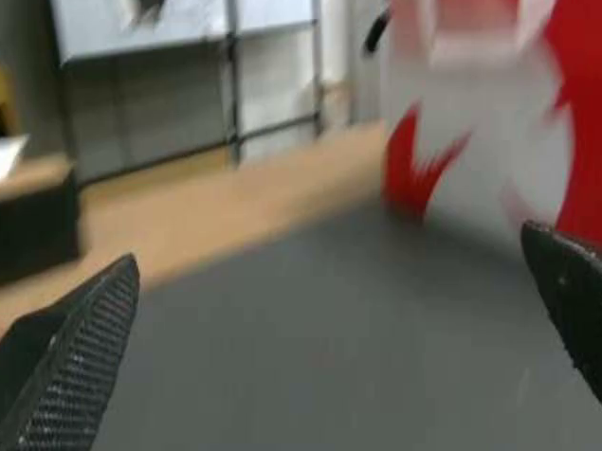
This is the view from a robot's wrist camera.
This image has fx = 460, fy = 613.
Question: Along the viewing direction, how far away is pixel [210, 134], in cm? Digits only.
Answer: 283.9

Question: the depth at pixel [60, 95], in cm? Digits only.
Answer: 231.9

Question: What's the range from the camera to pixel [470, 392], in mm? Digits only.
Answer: 306

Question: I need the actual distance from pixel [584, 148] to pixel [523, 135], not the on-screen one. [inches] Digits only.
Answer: 1.9

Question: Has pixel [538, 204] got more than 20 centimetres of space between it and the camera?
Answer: yes

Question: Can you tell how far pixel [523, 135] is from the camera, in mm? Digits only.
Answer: 404

